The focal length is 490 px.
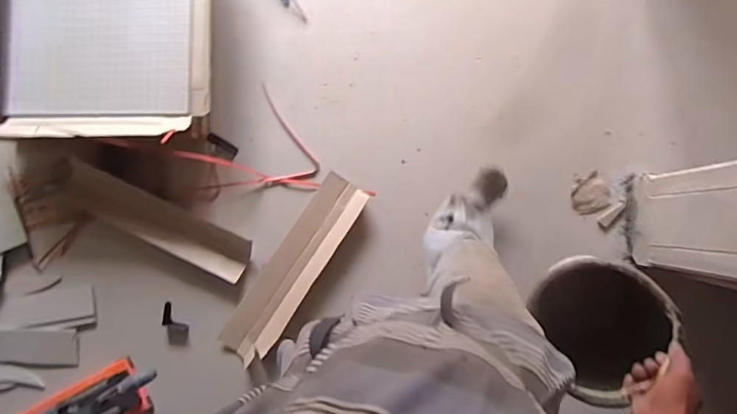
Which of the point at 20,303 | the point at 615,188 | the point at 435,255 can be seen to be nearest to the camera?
the point at 435,255

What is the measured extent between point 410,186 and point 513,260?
0.343 m

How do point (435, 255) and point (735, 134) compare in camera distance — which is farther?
point (735, 134)

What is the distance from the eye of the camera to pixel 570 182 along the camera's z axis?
132.9cm

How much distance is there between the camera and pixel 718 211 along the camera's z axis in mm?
958

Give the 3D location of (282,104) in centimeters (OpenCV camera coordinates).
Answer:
(-24.2, -29.0, 137.1)

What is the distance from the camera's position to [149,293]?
55.82 inches

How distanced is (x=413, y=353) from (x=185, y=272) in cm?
112.9

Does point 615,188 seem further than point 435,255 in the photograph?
Yes

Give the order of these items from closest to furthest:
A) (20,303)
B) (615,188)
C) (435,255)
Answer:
(435,255) → (615,188) → (20,303)

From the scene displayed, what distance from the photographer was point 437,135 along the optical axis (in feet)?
4.501

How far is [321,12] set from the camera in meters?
1.404

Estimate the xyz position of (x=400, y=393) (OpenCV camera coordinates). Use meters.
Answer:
(0.026, 0.152, 0.396)

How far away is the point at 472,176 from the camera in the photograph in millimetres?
1350

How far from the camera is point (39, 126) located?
4.234 feet

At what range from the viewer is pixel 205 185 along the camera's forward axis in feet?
4.589

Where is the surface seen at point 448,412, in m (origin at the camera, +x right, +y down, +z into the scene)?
(0.065, 0.166, 0.392)

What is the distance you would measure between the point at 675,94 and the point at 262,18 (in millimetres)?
1174

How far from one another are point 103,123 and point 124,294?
19.77 inches

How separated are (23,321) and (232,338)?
0.640 metres

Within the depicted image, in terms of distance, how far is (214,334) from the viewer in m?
1.406

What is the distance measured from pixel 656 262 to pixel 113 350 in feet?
4.911
